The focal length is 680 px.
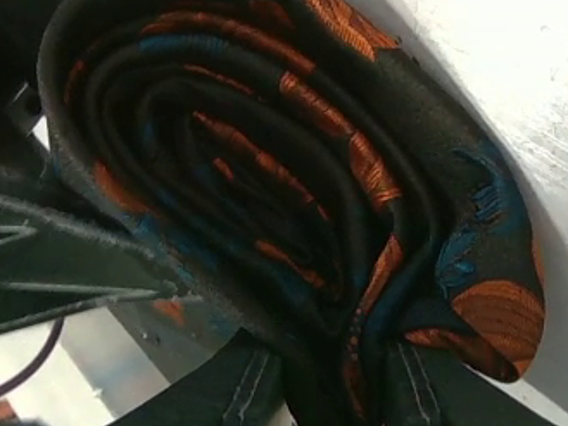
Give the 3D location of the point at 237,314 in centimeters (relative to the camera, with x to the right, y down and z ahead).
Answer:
(-0.8, 1.7, 11.8)

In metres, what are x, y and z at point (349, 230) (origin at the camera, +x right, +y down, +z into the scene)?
(0.012, 0.003, 0.121)

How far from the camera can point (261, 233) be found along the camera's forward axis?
0.12m

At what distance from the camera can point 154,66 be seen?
0.412 feet

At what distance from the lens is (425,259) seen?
0.379 ft

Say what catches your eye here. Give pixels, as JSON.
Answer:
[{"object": "rolled tie", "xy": [292, 126]}]

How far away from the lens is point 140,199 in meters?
0.12

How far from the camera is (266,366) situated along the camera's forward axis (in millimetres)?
105

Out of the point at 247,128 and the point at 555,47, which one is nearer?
the point at 555,47

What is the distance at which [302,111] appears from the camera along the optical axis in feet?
0.40

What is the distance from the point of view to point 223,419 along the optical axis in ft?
0.27

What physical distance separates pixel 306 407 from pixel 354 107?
0.05 metres

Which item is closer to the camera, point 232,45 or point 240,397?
point 240,397

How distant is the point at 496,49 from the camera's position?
0.10 meters

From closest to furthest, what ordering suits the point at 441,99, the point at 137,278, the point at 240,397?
the point at 240,397
the point at 441,99
the point at 137,278

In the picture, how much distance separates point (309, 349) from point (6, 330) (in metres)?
0.08

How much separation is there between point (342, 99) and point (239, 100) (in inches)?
0.74

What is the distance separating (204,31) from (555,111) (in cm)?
6.3
